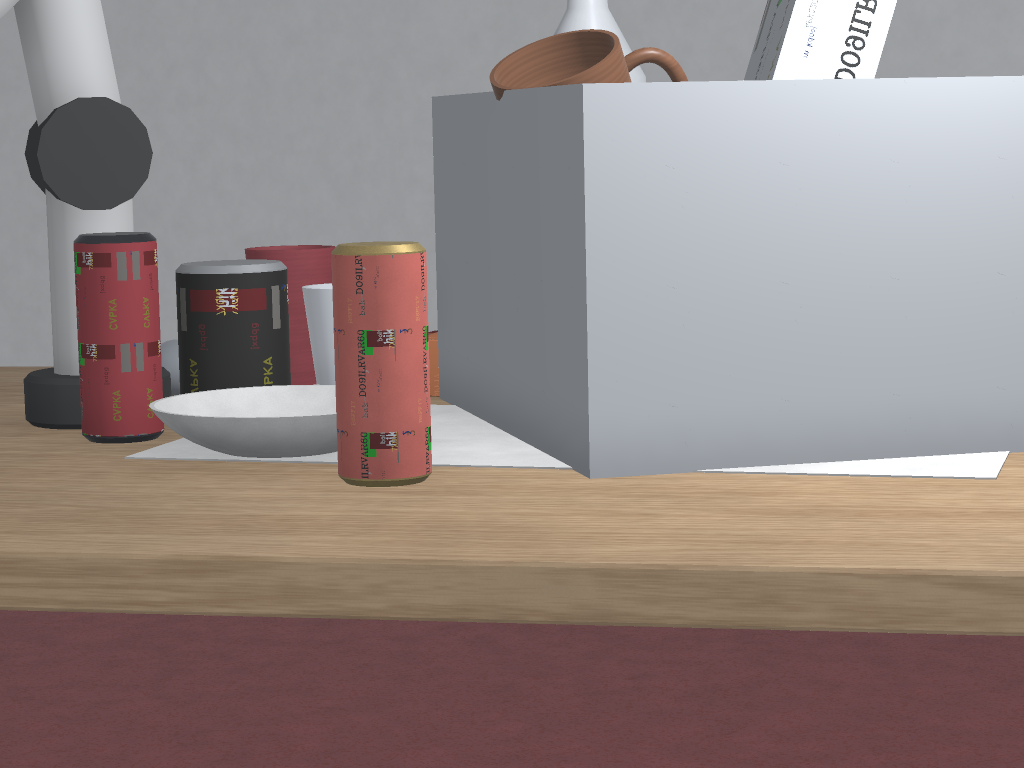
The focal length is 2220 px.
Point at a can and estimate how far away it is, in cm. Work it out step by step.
Pixel: (118, 336)
Edges: (114, 232), (123, 442)
Span in pixels = √((123 − 114)² + (442 − 232)²) = 210 px
Actual span ≈ 13.5 cm
Distance = focal length × actual span ÷ span in pixels = 2220 × 13.5 ÷ 210 = 142.7 cm
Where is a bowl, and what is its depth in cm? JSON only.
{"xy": [256, 430], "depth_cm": 130.3}
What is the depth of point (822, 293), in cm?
126.5
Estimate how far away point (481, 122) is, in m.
1.456
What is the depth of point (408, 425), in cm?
122.7
